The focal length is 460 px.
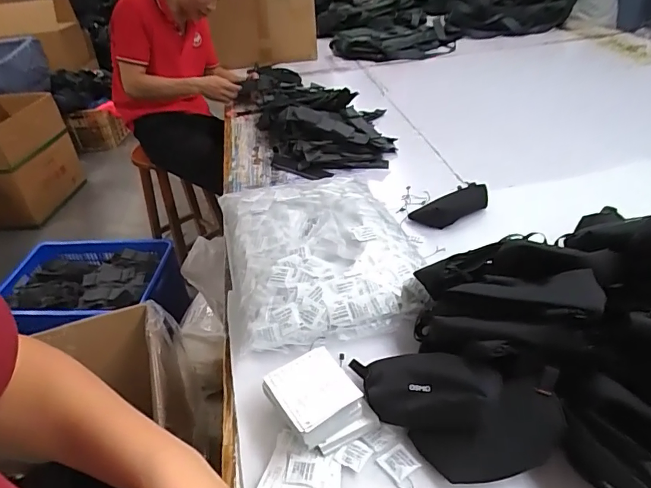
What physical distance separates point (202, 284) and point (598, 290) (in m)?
1.109

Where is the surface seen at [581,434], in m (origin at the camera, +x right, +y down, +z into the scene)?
(0.306, 0.229, 0.574)

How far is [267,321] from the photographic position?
0.733 metres

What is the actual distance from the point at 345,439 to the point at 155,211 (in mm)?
1700

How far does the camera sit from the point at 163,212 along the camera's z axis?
6.572 feet

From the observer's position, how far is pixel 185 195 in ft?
7.272

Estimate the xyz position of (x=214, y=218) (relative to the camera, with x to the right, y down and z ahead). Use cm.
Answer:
(-54.7, -12.7, 221.2)

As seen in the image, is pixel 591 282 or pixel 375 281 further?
pixel 375 281

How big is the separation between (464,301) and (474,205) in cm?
48.3

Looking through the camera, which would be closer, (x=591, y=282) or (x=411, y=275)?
(x=591, y=282)

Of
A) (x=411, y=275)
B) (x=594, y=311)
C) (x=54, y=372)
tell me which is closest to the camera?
(x=54, y=372)

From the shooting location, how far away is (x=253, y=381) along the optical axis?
68.5 centimetres

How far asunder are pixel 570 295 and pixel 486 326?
10.7cm

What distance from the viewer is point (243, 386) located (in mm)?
683

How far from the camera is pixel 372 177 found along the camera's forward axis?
1.337m

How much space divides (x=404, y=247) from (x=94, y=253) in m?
1.507

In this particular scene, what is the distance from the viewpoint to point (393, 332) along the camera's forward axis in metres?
0.762

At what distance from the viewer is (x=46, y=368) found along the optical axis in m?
0.330

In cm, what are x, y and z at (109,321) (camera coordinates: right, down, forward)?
(-51.9, 18.6, 106.4)

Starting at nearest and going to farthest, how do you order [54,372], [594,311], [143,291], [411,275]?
[54,372], [594,311], [411,275], [143,291]

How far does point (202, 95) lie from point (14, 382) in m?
1.573

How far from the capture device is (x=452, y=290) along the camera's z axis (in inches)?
27.29

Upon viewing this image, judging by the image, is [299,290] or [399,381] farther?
[299,290]
